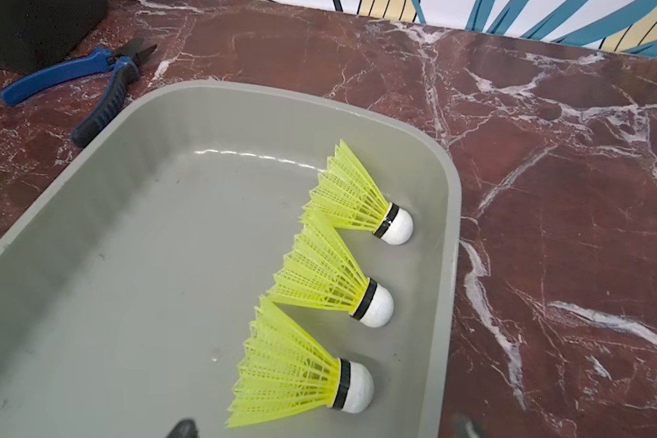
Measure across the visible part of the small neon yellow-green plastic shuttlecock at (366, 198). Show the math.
True span ≈ 7.5 cm
Opposite edges: (320, 174), (412, 223)
Span in pixels = √((412 − 320)² + (223 − 174)²) = 104 px
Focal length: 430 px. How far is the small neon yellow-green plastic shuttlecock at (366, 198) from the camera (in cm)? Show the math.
Distance from the camera = focal length × true span ÷ span in pixels = 430 × 7.5 ÷ 104 = 31.0 cm
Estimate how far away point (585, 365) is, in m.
0.276
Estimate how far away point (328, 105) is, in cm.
33.6
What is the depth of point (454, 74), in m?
0.465
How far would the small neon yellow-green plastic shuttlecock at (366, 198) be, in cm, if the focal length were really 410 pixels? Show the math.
Distance from the camera = focal length × true span ÷ span in pixels = 410 × 7.5 ÷ 104 = 29.6 cm
